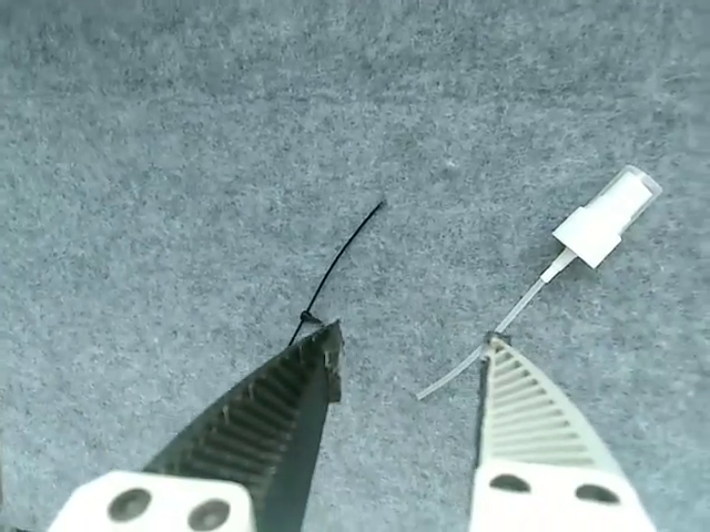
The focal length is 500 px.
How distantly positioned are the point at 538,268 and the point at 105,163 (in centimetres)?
24.2

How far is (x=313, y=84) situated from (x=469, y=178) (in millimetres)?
88

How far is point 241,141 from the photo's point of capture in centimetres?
26.1

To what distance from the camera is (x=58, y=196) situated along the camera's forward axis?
0.992 ft

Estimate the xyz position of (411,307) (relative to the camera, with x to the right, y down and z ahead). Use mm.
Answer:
(29, 22, 254)

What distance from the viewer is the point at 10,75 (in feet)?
0.965

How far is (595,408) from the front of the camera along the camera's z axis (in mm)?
237

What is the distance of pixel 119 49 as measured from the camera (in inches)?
10.62

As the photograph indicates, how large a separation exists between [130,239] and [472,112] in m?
0.203

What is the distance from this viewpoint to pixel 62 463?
1.137 ft

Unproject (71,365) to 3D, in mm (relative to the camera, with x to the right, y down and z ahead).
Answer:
(-183, 65, 327)

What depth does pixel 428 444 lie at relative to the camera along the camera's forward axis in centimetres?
26.6

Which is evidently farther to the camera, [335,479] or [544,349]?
[335,479]

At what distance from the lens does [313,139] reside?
0.250 meters

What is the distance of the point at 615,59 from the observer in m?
0.207

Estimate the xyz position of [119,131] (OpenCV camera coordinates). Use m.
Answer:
(-0.131, -0.074, 0.281)

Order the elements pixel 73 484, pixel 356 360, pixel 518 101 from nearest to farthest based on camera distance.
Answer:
pixel 518 101 < pixel 356 360 < pixel 73 484

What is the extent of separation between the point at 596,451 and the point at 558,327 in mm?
159

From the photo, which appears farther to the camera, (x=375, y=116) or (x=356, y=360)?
(x=356, y=360)

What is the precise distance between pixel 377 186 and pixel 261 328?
10.4 cm

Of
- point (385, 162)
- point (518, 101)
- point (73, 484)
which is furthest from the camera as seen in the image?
point (73, 484)

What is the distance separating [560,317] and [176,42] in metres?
0.235

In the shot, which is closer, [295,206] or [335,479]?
[295,206]
